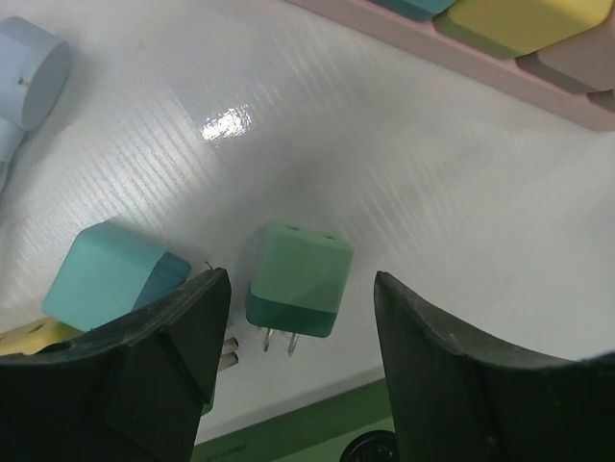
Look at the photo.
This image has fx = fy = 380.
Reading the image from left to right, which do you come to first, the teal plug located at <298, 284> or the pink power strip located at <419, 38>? the teal plug
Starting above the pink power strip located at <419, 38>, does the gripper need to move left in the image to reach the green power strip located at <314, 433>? yes
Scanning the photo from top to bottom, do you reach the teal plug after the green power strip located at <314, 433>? no
